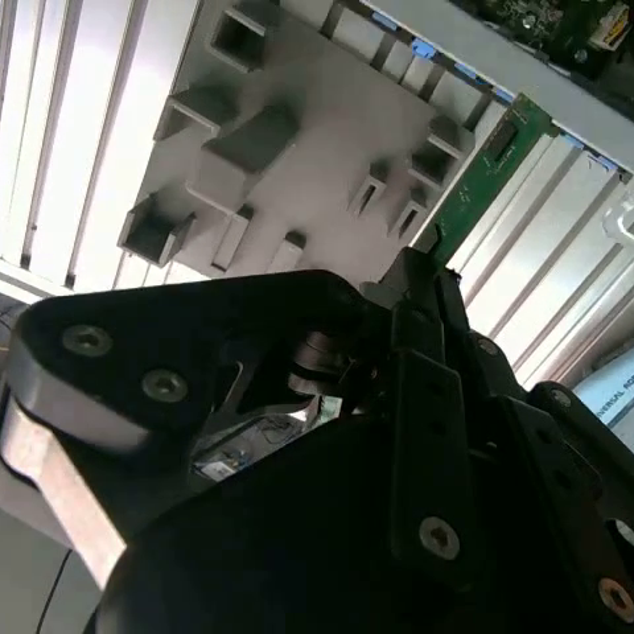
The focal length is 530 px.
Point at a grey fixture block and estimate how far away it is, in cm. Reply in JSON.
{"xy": [234, 161], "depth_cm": 26.2}
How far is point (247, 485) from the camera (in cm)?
6.9
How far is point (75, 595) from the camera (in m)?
1.51
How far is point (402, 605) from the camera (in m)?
0.06
